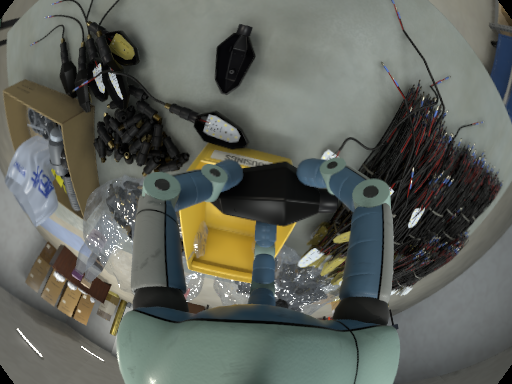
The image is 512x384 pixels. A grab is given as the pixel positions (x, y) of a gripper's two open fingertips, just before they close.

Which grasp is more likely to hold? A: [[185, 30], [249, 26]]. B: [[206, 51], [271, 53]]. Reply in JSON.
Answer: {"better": "B", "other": "finger_hits_object"}

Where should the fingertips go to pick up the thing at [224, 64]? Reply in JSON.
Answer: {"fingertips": [[211, 58], [264, 63]]}

